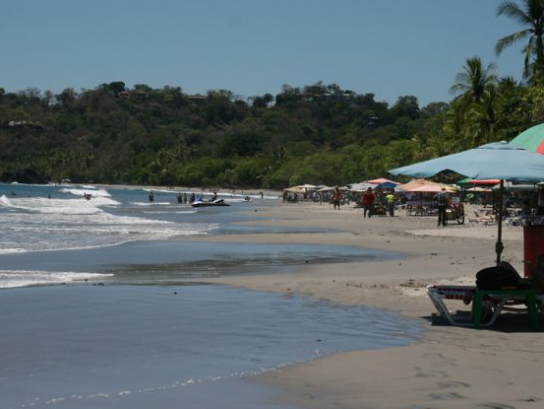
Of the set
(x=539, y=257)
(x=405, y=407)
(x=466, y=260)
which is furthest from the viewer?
(x=466, y=260)

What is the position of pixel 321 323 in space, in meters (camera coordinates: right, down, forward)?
(0.57, 1.37, 10.24)

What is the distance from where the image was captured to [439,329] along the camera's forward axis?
967 cm

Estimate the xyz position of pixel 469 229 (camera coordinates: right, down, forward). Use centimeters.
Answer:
(715, 89, 3207)

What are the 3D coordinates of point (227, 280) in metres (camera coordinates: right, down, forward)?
(-0.78, 1.33, 15.63)

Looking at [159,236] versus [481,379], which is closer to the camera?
[481,379]

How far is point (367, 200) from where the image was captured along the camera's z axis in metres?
47.4

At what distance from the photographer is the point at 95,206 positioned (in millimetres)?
74867

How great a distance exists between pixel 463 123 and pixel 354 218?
21071mm

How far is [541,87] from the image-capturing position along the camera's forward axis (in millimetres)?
29260

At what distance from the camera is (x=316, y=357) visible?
826cm

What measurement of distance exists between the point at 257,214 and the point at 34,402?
49.3 m

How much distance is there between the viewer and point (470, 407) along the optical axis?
6306mm

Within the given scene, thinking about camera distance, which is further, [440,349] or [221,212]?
[221,212]

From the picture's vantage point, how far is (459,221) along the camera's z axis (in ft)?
125

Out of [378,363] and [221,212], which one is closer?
[378,363]

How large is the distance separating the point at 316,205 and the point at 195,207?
40.8 ft

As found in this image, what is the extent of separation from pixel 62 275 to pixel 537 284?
31.5 ft

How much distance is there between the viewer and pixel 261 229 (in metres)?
36.2

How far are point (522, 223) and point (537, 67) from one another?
14.3 meters

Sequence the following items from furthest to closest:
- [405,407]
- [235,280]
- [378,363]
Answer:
1. [235,280]
2. [378,363]
3. [405,407]

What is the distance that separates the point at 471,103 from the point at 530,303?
5306 cm

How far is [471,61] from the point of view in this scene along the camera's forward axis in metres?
59.2
